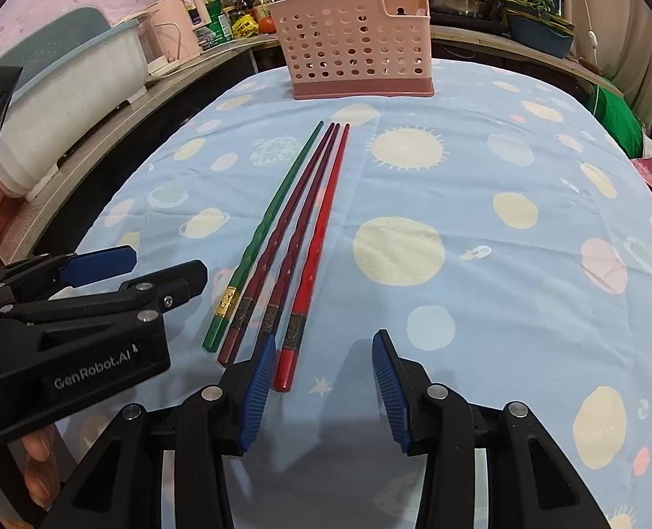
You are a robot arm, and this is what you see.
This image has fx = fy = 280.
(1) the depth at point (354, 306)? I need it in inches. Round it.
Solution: approx. 6 inches
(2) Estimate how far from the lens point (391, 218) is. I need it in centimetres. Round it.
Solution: approx. 17 centimetres
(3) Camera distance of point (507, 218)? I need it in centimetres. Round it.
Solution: approx. 15 centimetres
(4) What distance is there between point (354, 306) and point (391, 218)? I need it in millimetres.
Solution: approx. 65 millimetres
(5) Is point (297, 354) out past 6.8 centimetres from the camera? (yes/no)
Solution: yes
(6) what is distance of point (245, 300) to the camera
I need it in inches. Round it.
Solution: approx. 6 inches
